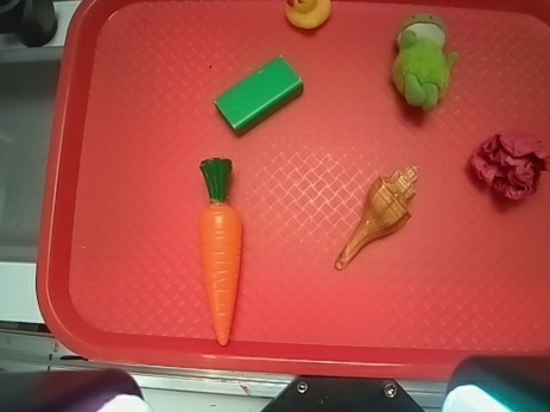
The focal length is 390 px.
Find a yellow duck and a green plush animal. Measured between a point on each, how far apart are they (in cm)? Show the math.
Yellow duck: pixel (305, 6), depth ≈ 27.0 cm
Green plush animal: pixel (424, 64), depth ≈ 24.4 cm
Gap across the image ≈ 9.2 cm
Depth gap = 27.0 − 24.4 = 2.6 cm
Straight-line distance = √(gap across the image² + depth gap²) = √(9.2² + 2.6²) = 9.6 cm
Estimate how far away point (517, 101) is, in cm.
26.9
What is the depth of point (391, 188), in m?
0.246
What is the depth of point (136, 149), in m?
0.275
